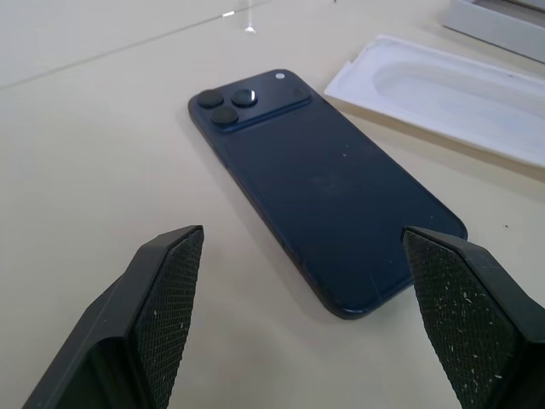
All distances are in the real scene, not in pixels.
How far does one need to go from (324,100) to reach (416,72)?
0.083 metres

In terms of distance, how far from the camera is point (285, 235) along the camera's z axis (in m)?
0.146

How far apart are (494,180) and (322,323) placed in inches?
5.06

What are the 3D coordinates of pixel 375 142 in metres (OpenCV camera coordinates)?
(0.060, -0.037, 0.196)

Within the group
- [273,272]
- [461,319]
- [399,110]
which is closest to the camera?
[461,319]

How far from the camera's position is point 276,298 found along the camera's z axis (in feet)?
0.446

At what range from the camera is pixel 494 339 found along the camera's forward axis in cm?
6.1

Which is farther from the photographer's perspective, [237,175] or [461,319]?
[237,175]

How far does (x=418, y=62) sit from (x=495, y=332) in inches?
9.47

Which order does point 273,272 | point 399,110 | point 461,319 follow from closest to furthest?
point 461,319
point 273,272
point 399,110

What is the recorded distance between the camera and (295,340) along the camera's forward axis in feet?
0.406

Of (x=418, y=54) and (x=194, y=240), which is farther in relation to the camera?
(x=418, y=54)

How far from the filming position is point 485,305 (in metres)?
0.063

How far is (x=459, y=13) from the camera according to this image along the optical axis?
28.5 centimetres

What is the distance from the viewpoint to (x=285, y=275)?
0.143 metres

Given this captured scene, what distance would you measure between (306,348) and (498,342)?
0.239 ft

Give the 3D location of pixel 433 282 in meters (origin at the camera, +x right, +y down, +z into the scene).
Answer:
(0.041, 0.020, 0.085)

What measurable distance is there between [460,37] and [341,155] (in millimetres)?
191

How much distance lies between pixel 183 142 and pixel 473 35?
254mm

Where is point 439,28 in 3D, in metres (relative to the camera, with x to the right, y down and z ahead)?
(0.144, -0.154, 0.286)

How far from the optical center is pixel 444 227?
15.3 cm

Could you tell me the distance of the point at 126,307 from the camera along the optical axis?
0.202 ft
